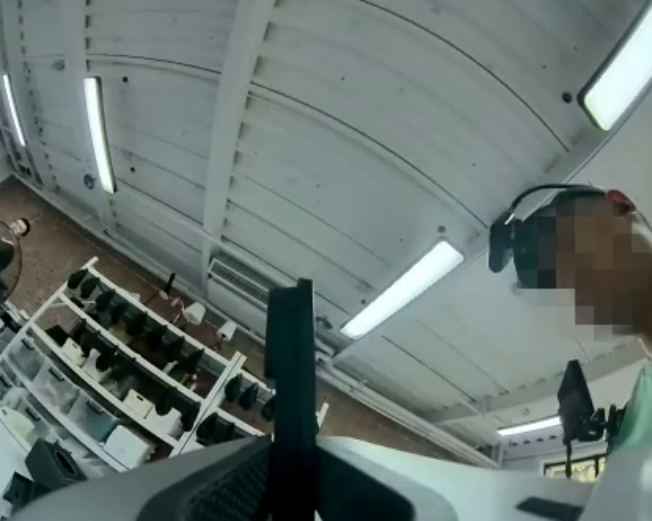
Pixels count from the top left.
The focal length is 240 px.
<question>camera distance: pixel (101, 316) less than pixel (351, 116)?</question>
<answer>no</answer>
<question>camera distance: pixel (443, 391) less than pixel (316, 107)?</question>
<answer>no</answer>
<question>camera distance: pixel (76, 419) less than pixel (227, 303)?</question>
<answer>yes</answer>
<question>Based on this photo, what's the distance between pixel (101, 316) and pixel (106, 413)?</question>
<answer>3.6 feet</answer>
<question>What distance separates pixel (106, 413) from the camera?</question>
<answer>3.9 feet</answer>
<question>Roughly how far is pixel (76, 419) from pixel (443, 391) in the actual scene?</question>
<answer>13.6 feet</answer>
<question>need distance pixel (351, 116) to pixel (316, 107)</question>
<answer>0.8 feet</answer>
